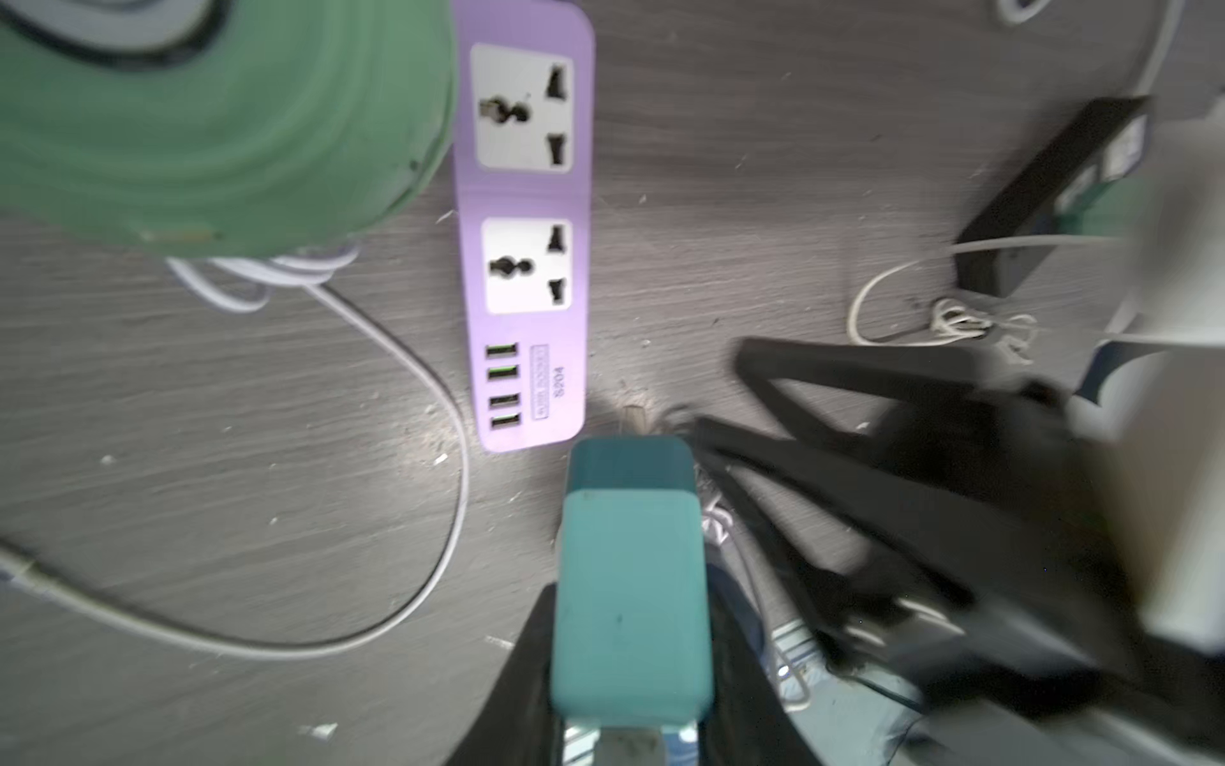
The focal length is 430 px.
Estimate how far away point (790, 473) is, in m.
0.107
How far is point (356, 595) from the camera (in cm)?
22.0
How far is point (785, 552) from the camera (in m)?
0.124
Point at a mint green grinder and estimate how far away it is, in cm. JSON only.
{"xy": [198, 120], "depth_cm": 5.5}
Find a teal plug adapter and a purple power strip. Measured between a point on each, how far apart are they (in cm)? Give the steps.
Teal plug adapter: at (630, 563), depth ≈ 6.9 cm
Purple power strip: at (531, 232), depth ≈ 15.8 cm
Difference in the image plane ≈ 8.4 cm
Depth difference = 15.8 − 6.9 = 8.9 cm
Distance = √(difference in the image plane² + depth difference²) = √(8.4² + 8.9²) = 12.2 cm
